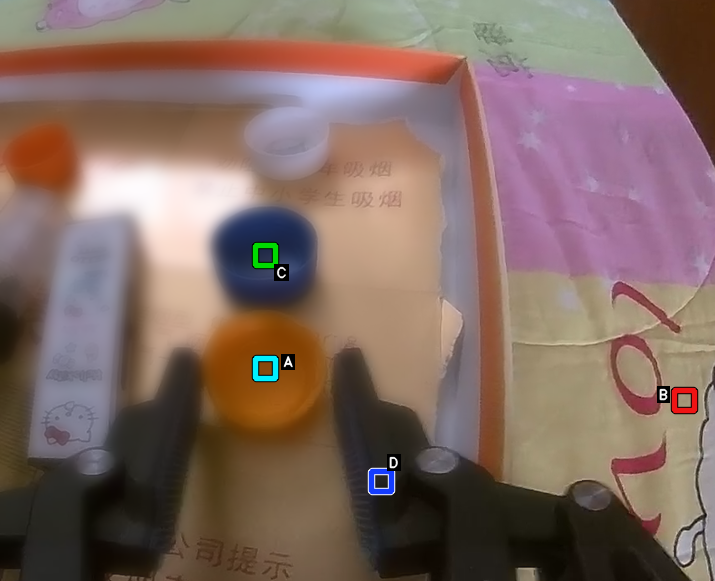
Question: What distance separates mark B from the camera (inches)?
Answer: 5.5

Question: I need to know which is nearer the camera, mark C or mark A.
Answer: mark A

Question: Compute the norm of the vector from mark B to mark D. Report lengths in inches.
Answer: 4.7

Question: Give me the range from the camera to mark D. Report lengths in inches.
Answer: 3.1

